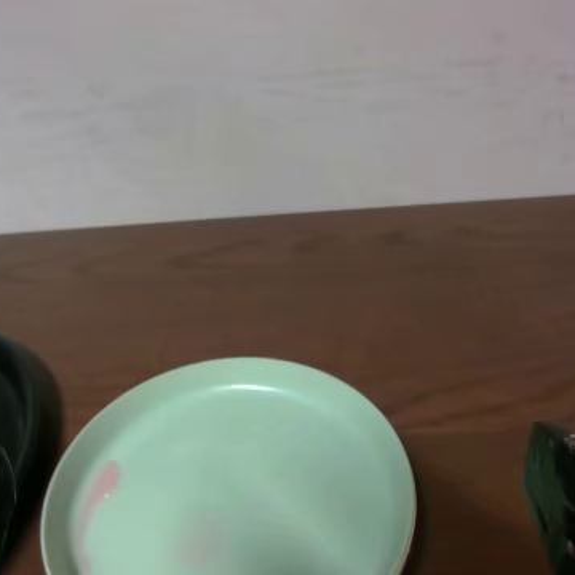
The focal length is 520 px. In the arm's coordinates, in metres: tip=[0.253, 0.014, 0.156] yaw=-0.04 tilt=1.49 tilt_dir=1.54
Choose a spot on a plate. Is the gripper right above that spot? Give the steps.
Plate: at (232, 470)
Going straight down, the gripper lands: below the picture
Offset right in the picture ≈ -0.030 m
Offset up in the picture ≈ 0.142 m
Picture right, in the arm's axes = (cos(yaw), sin(yaw)) = (cos(-0.04), sin(-0.04)) = (0.999, -0.040)
Picture up, in the arm's axes = (-sin(yaw), cos(yaw)) = (0.040, 0.999)
Move = offset right · picture right + offset up · picture up = -0.030 · (0.999, -0.040) + 0.142 · (0.040, 0.999) = (-0.024, 0.143) m
New position = tip + move = (0.253, 0.014) + (-0.024, 0.143) = (0.229, 0.157) m
Length of the move = √((-0.024)² + 0.143²) = 0.145 m
Lined up (within 0.02 m)? 0.145 ≥ 0.02, so no
